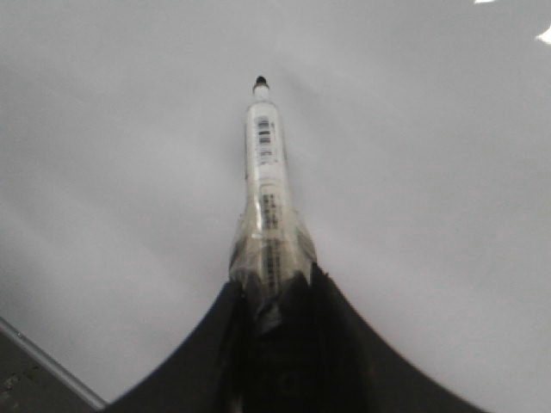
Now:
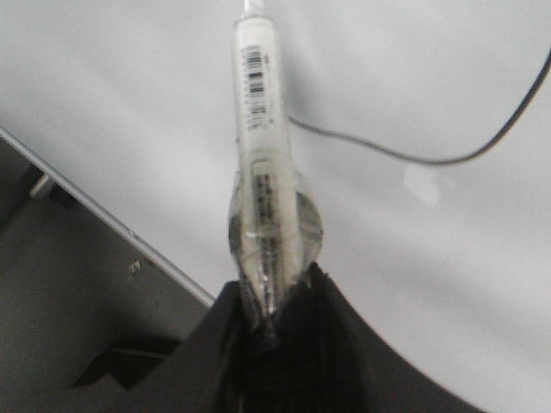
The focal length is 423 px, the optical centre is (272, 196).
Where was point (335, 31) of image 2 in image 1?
[178, 194]
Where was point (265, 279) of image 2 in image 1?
moved
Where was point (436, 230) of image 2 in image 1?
hidden
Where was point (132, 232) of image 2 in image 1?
[20, 334]
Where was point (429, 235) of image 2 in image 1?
hidden
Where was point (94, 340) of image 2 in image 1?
out of view
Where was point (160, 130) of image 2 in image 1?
[59, 245]
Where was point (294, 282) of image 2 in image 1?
moved
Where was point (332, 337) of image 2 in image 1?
on the gripper
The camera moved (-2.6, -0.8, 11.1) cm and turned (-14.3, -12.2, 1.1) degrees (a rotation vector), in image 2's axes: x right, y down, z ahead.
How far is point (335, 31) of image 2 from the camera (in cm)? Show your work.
Match in image 1: (178, 194)
Lens distortion: small
With the camera's turn undone = (178, 194) rotated by (14.3, 12.2, -1.1) degrees = (267, 88)
Parallax in x = 267 - 335 = -68 px
Pixels from centre = 267 - 272 = -5 px
Depth = (focal length * move right - pixels from centre * move ahead) / parallax = (423 * (-2.6) - (-5) * 11.1) / (-68) = (-1099.8 - (-55.5)) / (-68) = -1044.3 / (-68) = 15.4 cm
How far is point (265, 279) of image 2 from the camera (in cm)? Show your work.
Match in image 1: it moved, so can't triangulate
Estimated depth ≈ 10.1 cm
